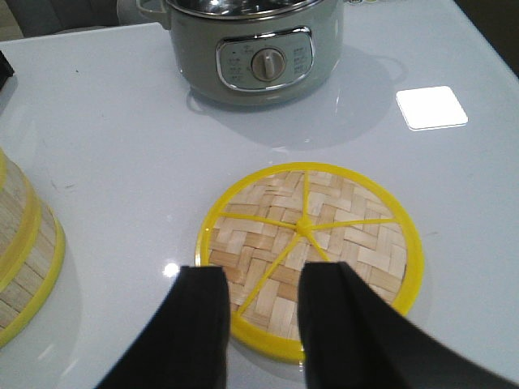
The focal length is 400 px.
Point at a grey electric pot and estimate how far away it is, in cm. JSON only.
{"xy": [246, 52], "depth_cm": 47.2}
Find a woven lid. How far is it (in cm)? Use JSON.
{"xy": [290, 215], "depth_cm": 40.1}
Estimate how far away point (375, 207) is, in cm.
41.3
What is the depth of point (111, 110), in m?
0.592
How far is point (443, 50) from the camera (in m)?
0.614
